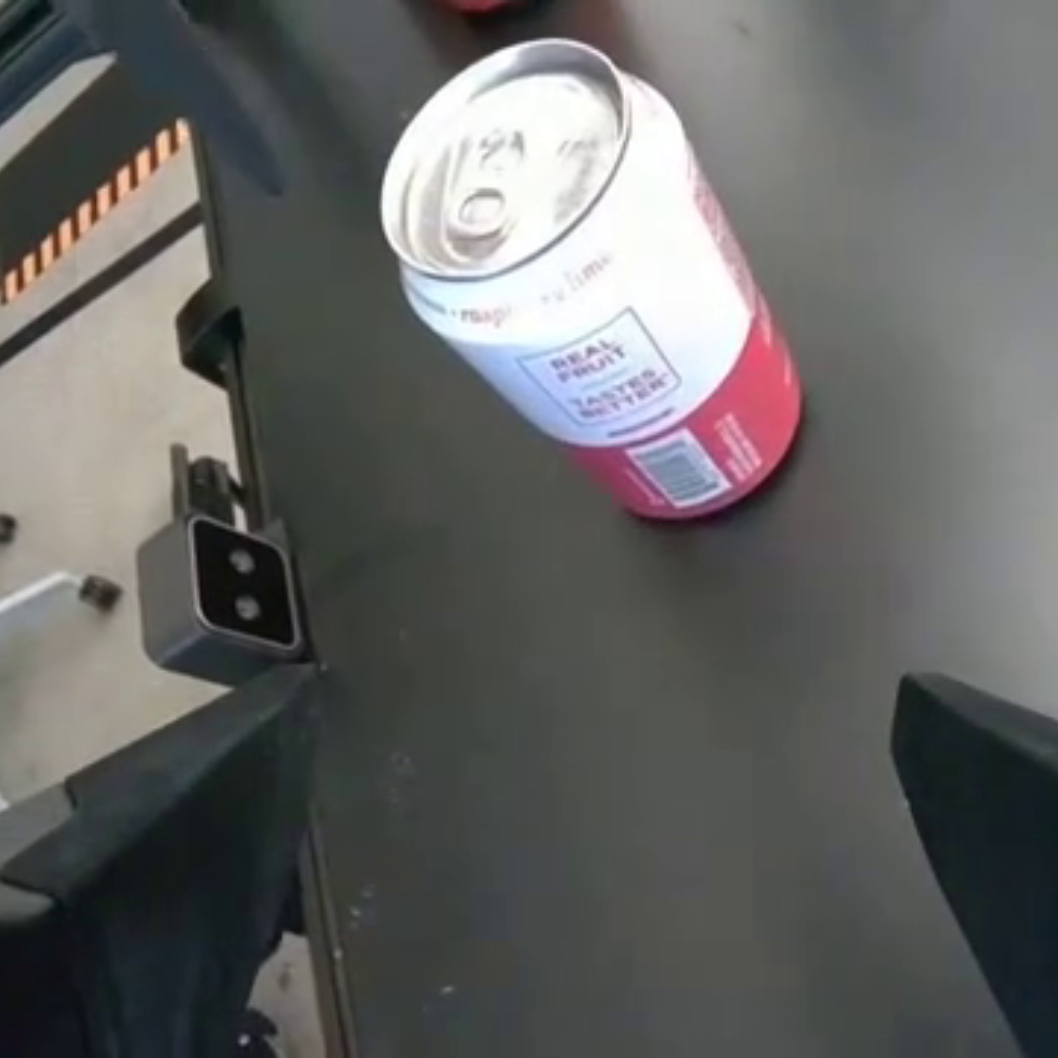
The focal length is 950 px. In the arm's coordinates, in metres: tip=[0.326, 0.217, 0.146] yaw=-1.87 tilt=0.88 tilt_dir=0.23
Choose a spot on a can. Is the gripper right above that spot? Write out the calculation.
Can: at (589, 280)
Spot straight below the gripper: (890, 804)
Gap right in the image ≈ -0.020 m
Gap up in the image ≈ 0.088 m
Image right, in the arm's axes = (cos(yaw), sin(yaw)) = (cos(-1.87), sin(-1.87)) = (-0.295, -0.956)
Image up, in the arm's axes = (-sin(yaw), cos(yaw)) = (0.956, -0.295)
Move = gap right × image right + gap up × image up = -0.020 × (-0.295, -0.956) + 0.088 × (0.956, -0.295) = (0.090, -0.007) m
New position = tip + move = (0.326, 0.217) + (0.090, -0.007) = (0.416, 0.210) m
Distance to move = √(0.090² + (-0.007)²) = 0.090 m
Lined up (within 0.02 m)? 0.090 ≥ 0.02, so no
